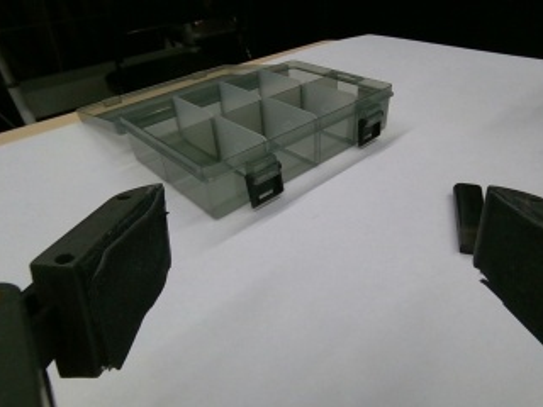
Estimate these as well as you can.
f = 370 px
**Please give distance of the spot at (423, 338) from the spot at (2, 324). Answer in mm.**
157 mm

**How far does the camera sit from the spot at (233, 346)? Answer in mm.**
168 mm

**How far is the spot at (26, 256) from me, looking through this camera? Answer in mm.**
231 mm

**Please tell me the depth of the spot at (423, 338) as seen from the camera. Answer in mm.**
162 mm

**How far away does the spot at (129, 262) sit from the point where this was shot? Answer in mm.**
80 mm

